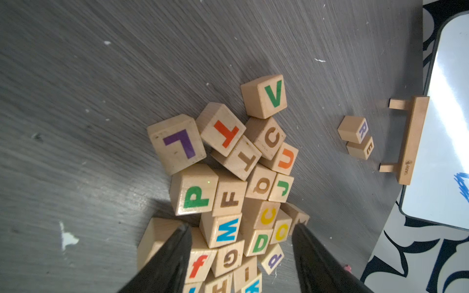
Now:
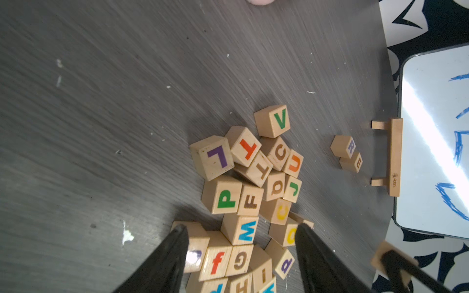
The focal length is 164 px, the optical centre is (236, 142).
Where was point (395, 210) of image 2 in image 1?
[402, 198]
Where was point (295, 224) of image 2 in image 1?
[288, 219]
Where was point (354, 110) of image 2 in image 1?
[371, 86]
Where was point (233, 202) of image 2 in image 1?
[206, 200]
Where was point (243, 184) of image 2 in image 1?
[219, 179]
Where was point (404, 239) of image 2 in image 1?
[406, 224]
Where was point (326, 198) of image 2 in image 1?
[327, 185]
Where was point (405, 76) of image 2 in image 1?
[442, 41]
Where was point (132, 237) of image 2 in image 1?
[76, 240]
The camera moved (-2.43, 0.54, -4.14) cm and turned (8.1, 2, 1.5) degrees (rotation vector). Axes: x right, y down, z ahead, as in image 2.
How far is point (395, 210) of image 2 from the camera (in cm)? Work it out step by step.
Match in image 1: (402, 198)
Lens distortion: small
With the camera's turn undone = (402, 198) rotated by (-8.1, -2, -1.5) degrees = (402, 218)
Disparity in y = 218 − 210 = 8 px, too small to triangulate
Depth ≈ 44.7 cm
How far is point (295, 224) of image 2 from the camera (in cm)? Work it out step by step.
Match in image 1: (288, 219)
Lens distortion: small, but non-square pixels can throw off triangulation
Depth ≈ 22.2 cm
